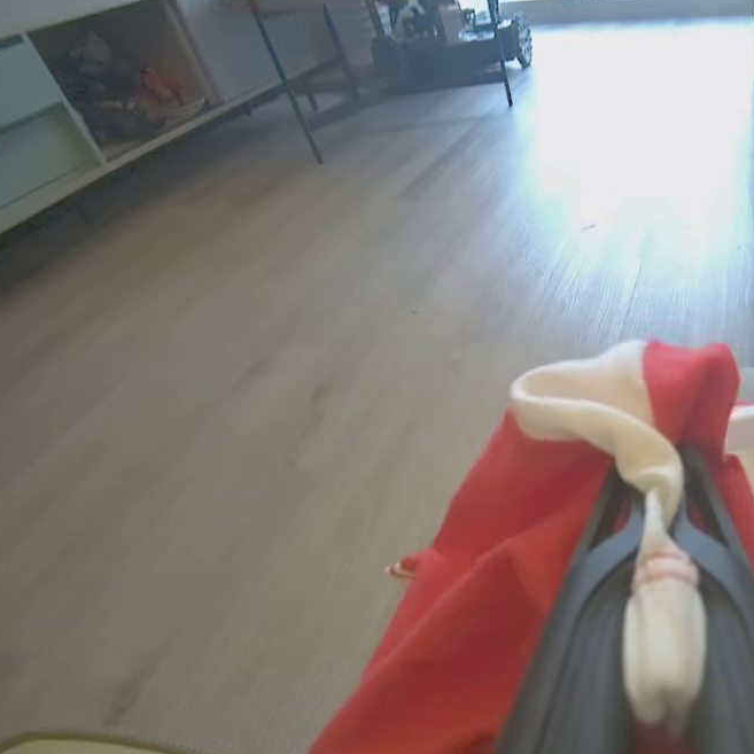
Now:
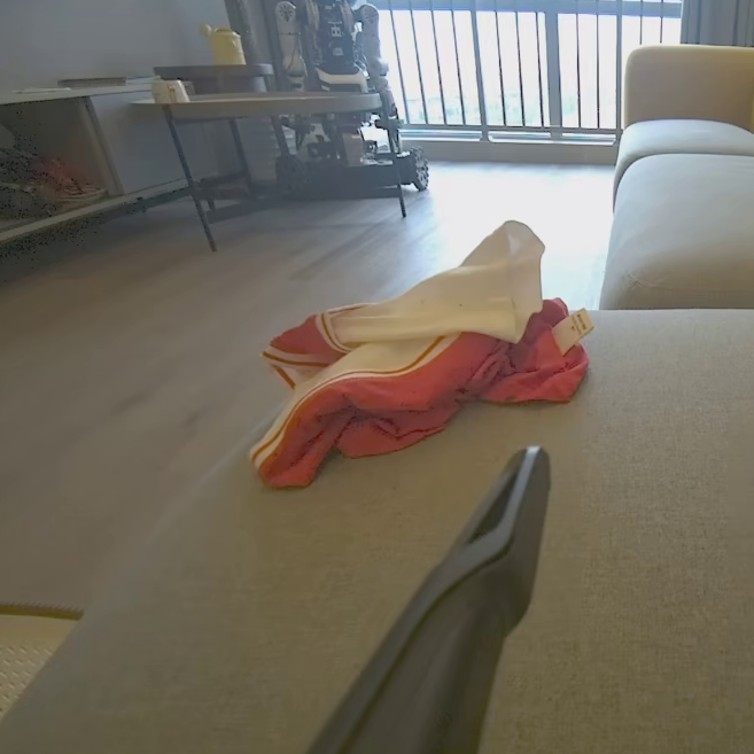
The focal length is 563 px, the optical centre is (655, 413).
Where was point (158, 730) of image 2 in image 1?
out of view
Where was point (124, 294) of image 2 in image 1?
[237, 223]
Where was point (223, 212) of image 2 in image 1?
[324, 116]
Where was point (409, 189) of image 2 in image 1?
[513, 67]
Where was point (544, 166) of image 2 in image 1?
[660, 22]
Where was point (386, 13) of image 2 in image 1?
out of view
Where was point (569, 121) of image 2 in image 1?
out of view
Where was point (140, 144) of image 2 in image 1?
[232, 42]
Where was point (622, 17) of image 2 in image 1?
out of view
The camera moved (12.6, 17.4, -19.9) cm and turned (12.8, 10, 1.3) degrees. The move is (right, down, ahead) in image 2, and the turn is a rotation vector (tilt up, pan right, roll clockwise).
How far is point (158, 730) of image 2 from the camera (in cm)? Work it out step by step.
Match in image 1: out of view, so can't triangulate
Depth ~ 20.1 cm
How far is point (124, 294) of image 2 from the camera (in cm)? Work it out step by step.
Match in image 1: (237, 223)
Lens distortion: too large to triangulate
Depth ~ 157.8 cm
